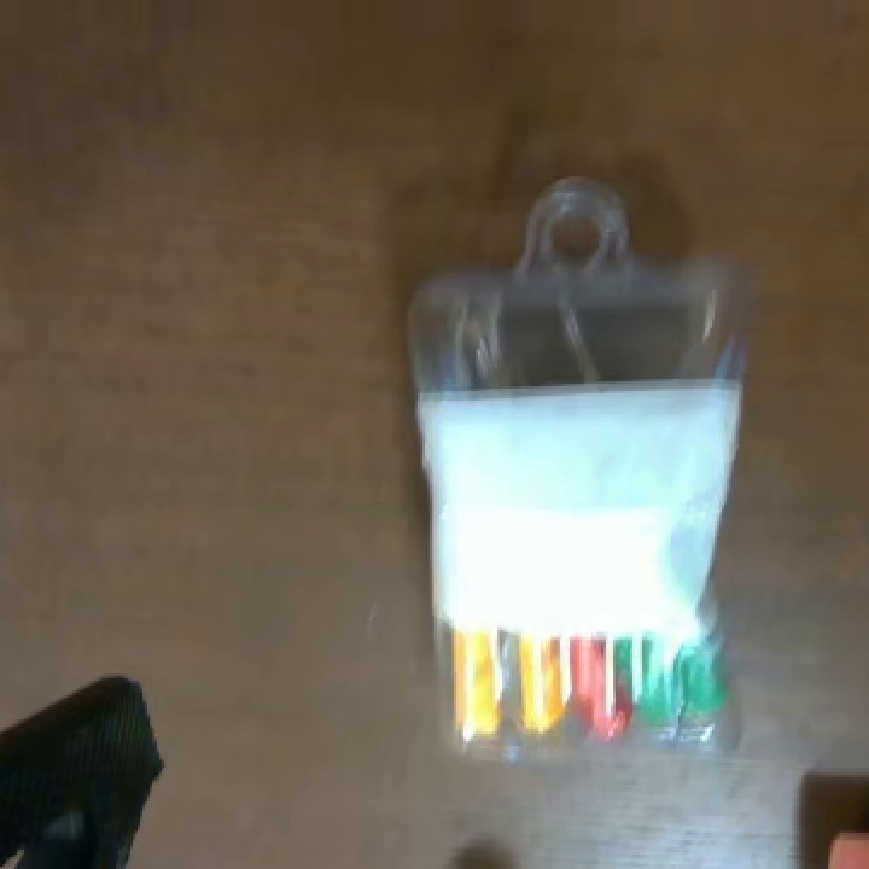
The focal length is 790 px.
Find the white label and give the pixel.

(580, 522)

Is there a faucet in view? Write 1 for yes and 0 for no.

0

